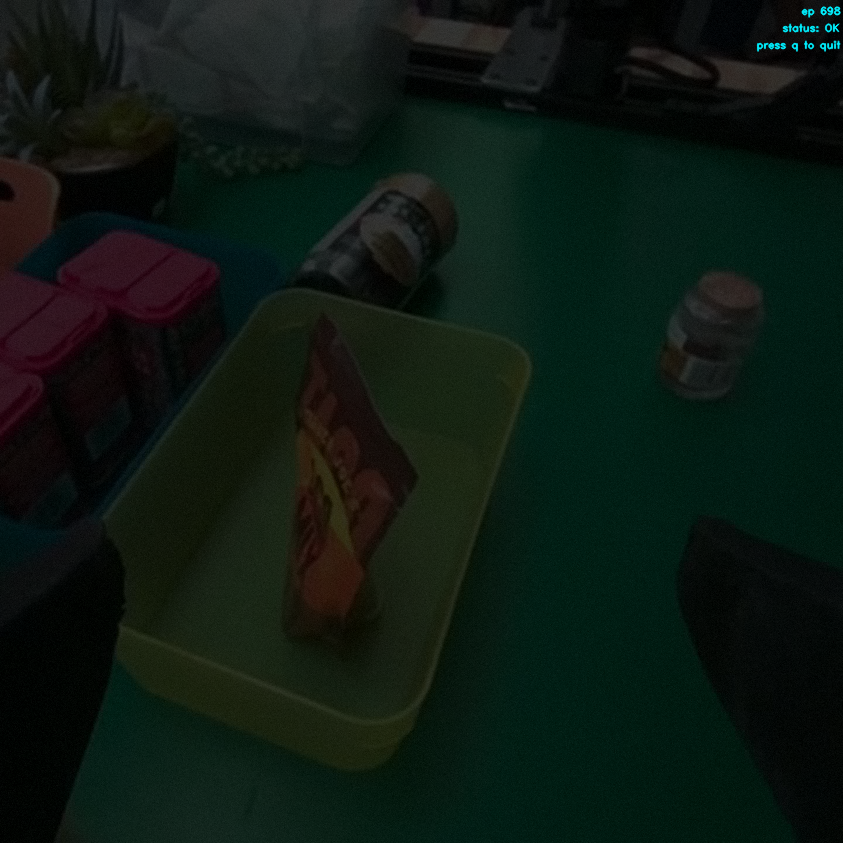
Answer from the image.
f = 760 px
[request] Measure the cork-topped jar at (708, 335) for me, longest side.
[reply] ~6.8cm
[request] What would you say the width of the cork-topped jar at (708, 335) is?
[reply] ~4.2cm
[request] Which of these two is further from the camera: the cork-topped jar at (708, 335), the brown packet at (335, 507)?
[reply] the cork-topped jar
